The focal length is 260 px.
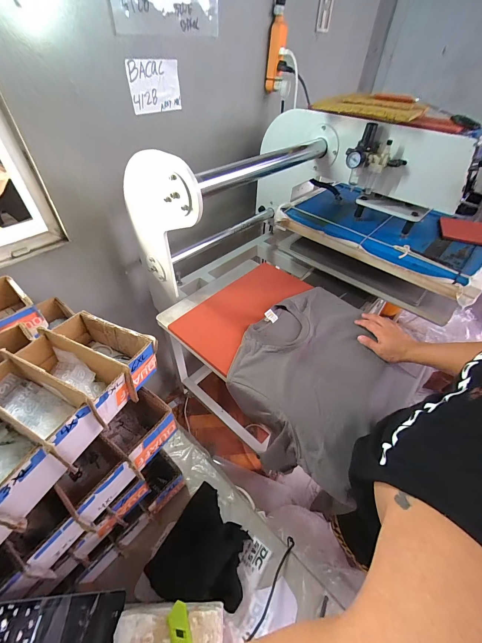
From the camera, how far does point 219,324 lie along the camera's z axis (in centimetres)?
68.3

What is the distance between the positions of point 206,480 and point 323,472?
0.784 ft

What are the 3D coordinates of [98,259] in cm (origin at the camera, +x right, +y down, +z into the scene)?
(-42.2, -18.5, 77.7)

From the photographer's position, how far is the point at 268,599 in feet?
1.418

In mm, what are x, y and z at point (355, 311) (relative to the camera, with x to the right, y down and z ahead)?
(319, -28, 734)

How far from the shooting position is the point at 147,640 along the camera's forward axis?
0.327 m

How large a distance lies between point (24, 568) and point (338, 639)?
34.2cm

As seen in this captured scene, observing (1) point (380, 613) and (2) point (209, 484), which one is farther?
(2) point (209, 484)

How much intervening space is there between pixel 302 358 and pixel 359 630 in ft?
1.659

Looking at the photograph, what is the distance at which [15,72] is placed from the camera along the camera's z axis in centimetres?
48.0

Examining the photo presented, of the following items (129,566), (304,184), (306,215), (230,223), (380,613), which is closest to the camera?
(380,613)

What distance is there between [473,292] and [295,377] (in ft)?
1.586

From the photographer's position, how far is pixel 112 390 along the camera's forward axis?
360mm

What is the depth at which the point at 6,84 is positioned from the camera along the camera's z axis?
1.568 ft

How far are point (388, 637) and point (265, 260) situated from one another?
1.170m

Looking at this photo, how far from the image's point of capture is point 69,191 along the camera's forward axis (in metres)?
0.619

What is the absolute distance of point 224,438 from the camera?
1330 millimetres

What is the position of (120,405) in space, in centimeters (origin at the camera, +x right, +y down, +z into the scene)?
(-18.4, 12.9, 40.2)

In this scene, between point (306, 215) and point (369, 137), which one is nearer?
point (369, 137)

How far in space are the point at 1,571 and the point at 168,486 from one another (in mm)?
238

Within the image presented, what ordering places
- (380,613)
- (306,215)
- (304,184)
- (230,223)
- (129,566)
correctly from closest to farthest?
(380,613) → (129,566) → (306,215) → (304,184) → (230,223)

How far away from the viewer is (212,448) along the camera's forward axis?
1.264 meters
